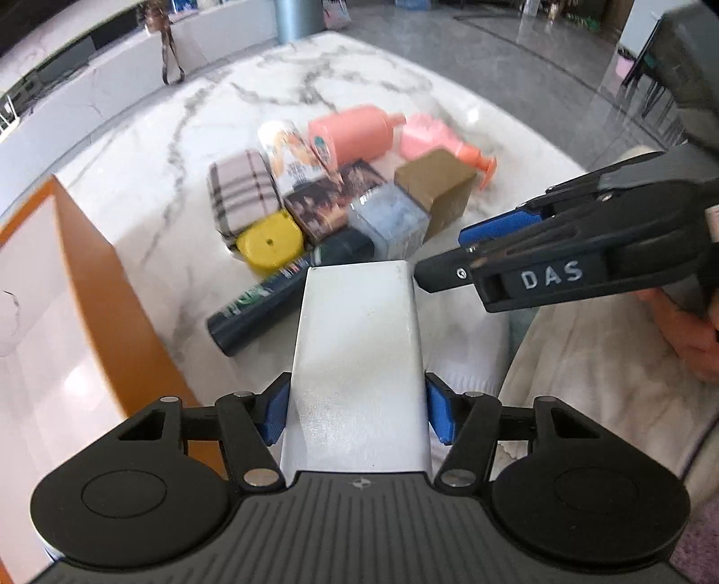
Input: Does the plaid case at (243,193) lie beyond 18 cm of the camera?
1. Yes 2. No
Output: 1. Yes
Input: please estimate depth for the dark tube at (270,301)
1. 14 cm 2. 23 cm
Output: 2. 23 cm
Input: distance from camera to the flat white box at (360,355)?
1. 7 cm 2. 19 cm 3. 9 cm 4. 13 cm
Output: 4. 13 cm
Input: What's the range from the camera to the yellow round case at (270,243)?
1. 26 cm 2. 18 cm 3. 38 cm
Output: 1. 26 cm
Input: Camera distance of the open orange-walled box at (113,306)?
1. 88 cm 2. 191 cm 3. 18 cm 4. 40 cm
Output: 3. 18 cm
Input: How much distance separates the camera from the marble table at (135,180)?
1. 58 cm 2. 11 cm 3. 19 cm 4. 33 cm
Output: 4. 33 cm
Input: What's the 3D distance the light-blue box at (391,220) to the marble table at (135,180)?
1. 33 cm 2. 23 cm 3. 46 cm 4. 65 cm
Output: 1. 33 cm
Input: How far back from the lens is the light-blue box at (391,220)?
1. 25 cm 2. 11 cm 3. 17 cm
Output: 1. 25 cm
